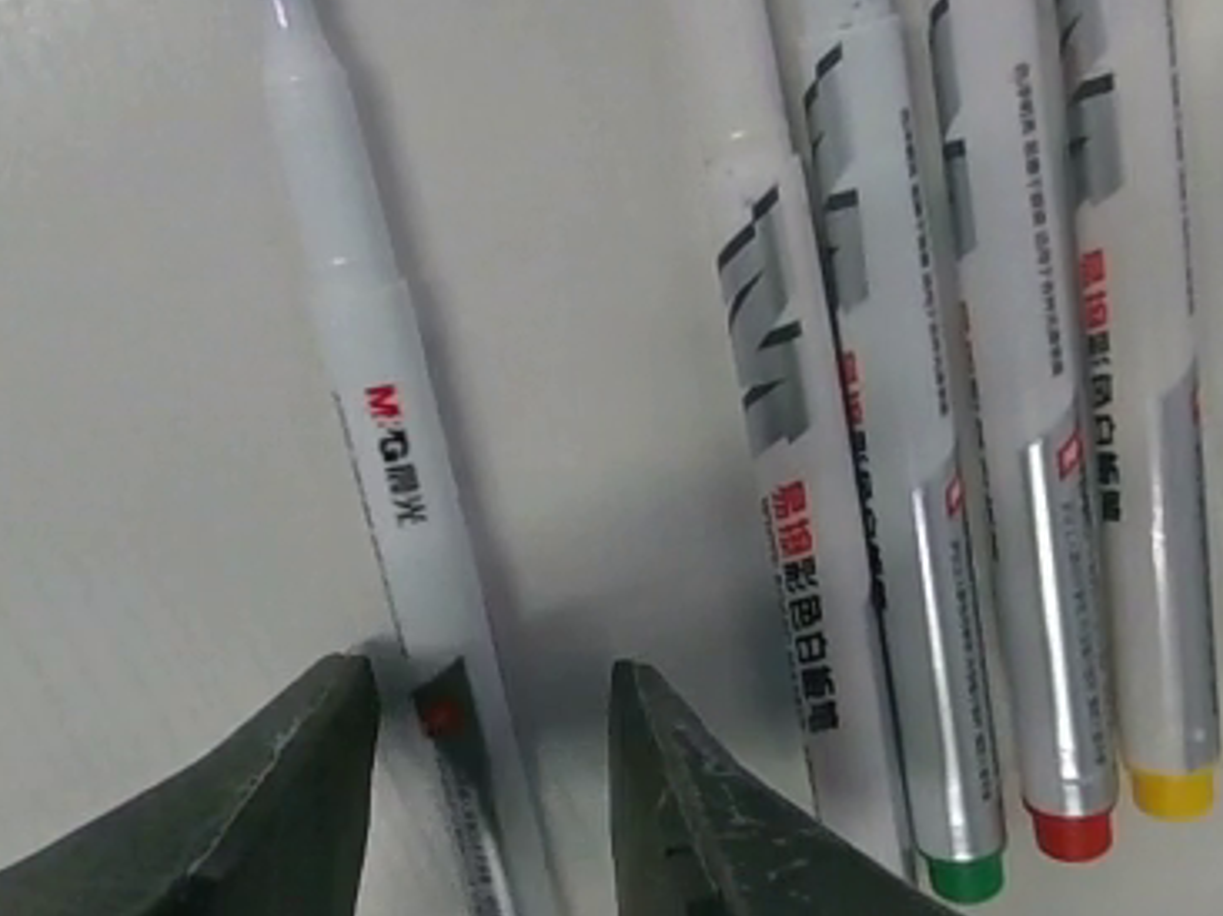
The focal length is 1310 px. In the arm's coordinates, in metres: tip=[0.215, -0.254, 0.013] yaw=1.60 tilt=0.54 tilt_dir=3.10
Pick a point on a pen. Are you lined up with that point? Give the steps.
Pen: at (355, 285)
Where the gripper would land: (551, 692)
Gap right in the picture ≈ -0.020 m
Gap up in the picture ≈ 0.047 m
Picture right, in the arm's axes = (cos(yaw), sin(yaw)) = (cos(1.60), sin(1.60)) = (-0.029, 1.000)
Picture up, in the arm's axes = (-sin(yaw), cos(yaw)) = (-1.000, -0.029)
Move = gap right * picture right + gap up * picture up = -0.020 * (-0.029, 1.000) + 0.047 * (-1.000, -0.029) = (-0.046, -0.021) m
New position = tip + move = (0.215, -0.254) + (-0.046, -0.021) = (0.169, -0.275) m
Distance to move = sqrt((-0.046)^2 + (-0.021)^2) = 0.051 m
Lined up (within 0.02 m)? 0.051 >= 0.02, so no
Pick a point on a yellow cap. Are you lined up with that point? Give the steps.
Yellow cap: at (1171, 797)
Where the gripper would land: (551, 692)
Gap right in the picture ≈ 0.071 m
Gap up in the picture ≈ -0.012 m
Picture right, in the arm's axes = (cos(yaw), sin(yaw)) = (cos(1.60), sin(1.60)) = (-0.029, 1.000)
Picture up, in the arm's axes = (-sin(yaw), cos(yaw)) = (-1.000, -0.029)
Move = gap right * picture right + gap up * picture up = 0.071 * (-0.029, 1.000) + (-0.012) * (-1.000, -0.029) = (0.010, 0.071) m
New position = tip + move = (0.215, -0.254) + (0.010, 0.071) = (0.225, -0.183) m
Distance to move = sqrt(0.010^2 + 0.071^2) = 0.072 m
Lined up (within 0.02 m)? 0.072 >= 0.02, so no
